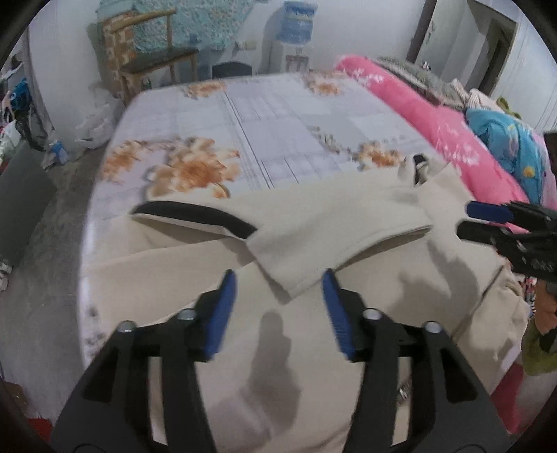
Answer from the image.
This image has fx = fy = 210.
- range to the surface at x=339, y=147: 29 cm
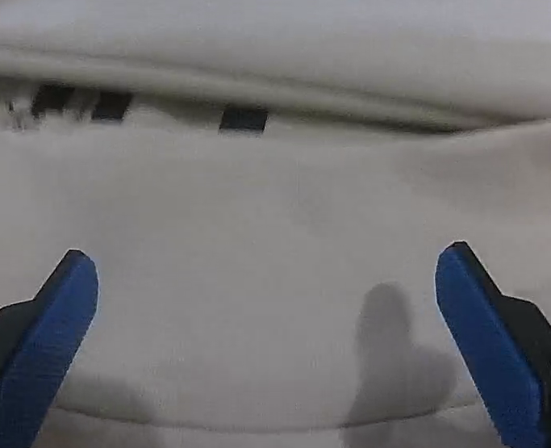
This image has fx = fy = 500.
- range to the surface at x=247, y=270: 14 cm
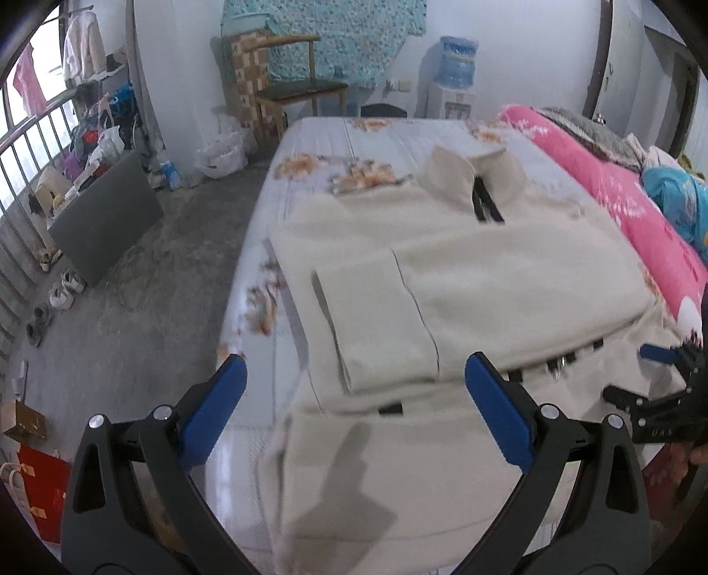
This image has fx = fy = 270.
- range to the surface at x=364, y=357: 18 cm
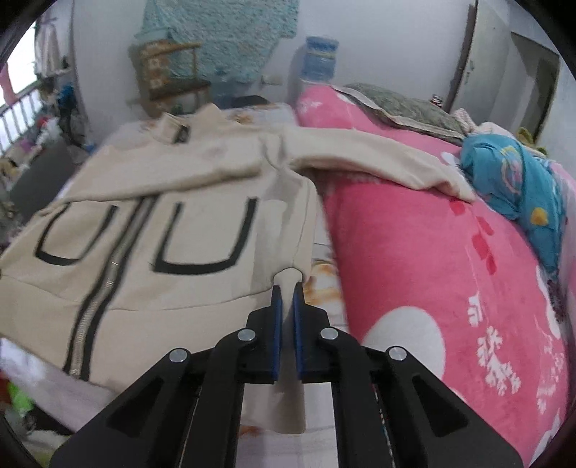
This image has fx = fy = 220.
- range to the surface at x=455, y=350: 16 cm
